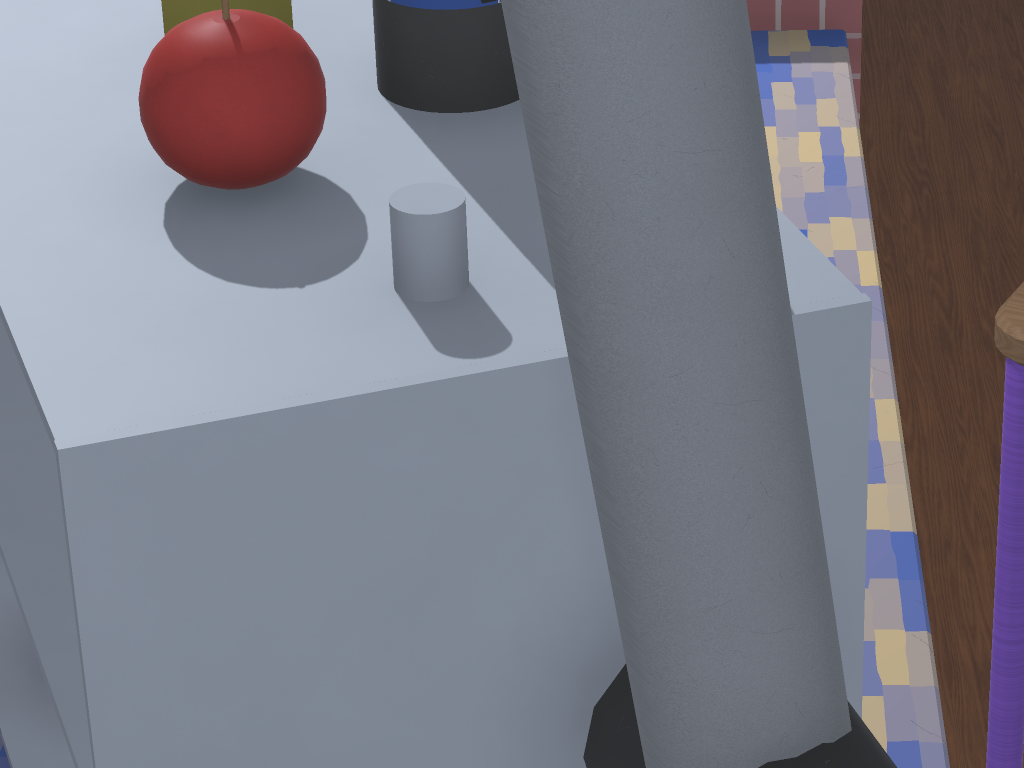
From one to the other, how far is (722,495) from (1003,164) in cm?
275.6

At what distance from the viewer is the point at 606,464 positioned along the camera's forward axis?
0.863 metres

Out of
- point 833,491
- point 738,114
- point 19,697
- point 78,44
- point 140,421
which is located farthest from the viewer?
point 19,697

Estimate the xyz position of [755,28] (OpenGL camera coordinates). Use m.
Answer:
(0.156, 0.228, -1.953)

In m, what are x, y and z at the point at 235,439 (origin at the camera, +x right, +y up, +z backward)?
(-0.083, -0.017, -0.911)

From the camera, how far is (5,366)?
1254mm

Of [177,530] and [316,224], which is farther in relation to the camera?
[316,224]

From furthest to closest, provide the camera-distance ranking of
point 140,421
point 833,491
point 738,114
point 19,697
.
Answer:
point 19,697
point 833,491
point 140,421
point 738,114

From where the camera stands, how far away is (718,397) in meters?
0.838

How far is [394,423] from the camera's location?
3.036 ft

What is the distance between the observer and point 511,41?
80.7 cm

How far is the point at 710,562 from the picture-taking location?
0.864 meters

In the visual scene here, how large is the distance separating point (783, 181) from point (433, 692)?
0.823 meters

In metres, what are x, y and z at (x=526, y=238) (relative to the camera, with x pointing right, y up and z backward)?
(0.005, 0.048, -1.010)

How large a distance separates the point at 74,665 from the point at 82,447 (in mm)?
179

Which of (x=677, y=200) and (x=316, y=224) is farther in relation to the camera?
(x=316, y=224)

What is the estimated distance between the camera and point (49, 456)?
118.6cm

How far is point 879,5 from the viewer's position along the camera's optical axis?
4.003 meters

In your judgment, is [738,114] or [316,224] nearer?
[738,114]

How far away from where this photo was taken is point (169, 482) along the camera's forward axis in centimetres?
91.0

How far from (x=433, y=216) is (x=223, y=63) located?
0.108 meters

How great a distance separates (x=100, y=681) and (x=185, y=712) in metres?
0.031

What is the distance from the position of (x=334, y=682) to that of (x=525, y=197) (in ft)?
0.611
